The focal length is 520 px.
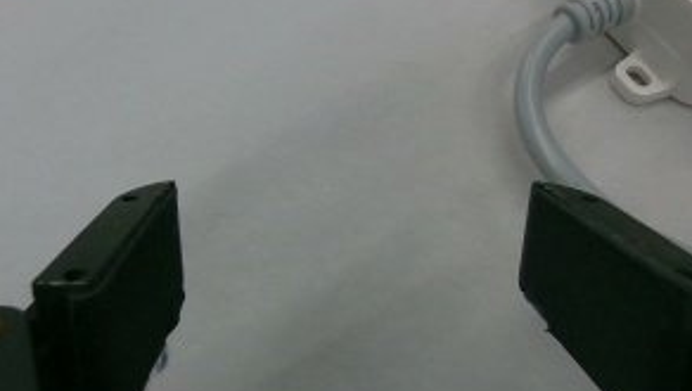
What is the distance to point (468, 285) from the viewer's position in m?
0.13

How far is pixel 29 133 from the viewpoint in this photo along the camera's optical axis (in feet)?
0.55

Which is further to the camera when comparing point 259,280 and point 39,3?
point 39,3

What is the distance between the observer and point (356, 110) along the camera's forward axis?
0.512 ft

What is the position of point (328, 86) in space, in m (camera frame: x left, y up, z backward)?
(0.006, 0.034, -0.161)

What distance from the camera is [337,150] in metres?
0.15

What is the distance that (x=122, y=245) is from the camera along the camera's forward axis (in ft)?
0.24

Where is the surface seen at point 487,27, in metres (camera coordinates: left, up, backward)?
(-0.044, 0.053, -0.164)

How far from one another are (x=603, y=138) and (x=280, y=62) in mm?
98

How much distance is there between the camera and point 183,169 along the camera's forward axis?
154 mm

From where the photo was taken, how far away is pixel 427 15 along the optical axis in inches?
6.64

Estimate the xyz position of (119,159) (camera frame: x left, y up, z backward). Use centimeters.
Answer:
(7.2, 1.1, -15.9)

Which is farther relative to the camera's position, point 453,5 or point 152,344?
point 453,5

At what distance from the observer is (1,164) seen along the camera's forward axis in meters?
0.16

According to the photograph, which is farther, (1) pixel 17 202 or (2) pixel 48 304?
(1) pixel 17 202

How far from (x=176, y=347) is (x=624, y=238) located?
106mm

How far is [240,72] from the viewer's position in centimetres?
16.8

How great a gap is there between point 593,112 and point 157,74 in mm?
137

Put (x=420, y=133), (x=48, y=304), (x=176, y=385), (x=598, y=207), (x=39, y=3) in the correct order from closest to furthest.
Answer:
(x=48, y=304)
(x=598, y=207)
(x=176, y=385)
(x=420, y=133)
(x=39, y=3)

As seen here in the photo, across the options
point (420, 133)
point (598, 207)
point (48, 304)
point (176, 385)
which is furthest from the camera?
point (420, 133)

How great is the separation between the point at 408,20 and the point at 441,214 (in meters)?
0.07

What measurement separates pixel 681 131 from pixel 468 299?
0.243 feet

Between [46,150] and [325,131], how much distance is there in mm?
94
